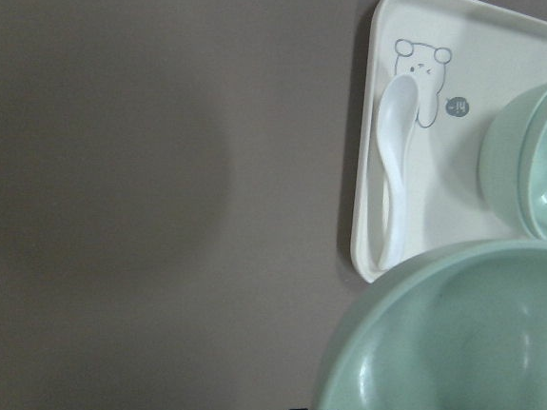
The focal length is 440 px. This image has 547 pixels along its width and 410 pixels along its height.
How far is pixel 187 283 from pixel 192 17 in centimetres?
15.8

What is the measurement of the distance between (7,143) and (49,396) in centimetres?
14.1

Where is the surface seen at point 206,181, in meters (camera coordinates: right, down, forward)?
(-0.041, -0.015, 0.273)

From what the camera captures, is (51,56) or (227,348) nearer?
(51,56)

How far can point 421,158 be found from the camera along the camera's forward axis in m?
0.354

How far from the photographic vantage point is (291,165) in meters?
0.299

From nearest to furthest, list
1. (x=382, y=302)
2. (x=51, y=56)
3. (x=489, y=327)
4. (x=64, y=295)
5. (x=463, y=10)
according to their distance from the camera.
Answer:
(x=382, y=302)
(x=489, y=327)
(x=51, y=56)
(x=64, y=295)
(x=463, y=10)

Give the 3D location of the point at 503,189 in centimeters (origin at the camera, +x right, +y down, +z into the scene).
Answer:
(17.9, -1.2, 34.0)

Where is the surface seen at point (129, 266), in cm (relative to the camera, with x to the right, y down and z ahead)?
(-8.3, 3.6, 26.0)

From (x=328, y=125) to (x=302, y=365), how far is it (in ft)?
0.585

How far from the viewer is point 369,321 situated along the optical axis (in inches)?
6.23

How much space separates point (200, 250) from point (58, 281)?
80mm

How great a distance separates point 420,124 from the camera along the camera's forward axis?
0.347 metres

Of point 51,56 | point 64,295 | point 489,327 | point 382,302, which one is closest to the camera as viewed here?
point 382,302

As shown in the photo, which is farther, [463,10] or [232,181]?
[463,10]

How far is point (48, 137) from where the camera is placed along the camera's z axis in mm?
229

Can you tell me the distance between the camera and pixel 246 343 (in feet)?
1.003

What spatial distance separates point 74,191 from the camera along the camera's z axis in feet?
0.785

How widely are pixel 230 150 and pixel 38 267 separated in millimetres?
125

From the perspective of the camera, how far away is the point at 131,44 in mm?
240

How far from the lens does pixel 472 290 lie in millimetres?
187

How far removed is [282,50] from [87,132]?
0.129 m

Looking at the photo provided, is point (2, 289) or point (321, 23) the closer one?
point (2, 289)
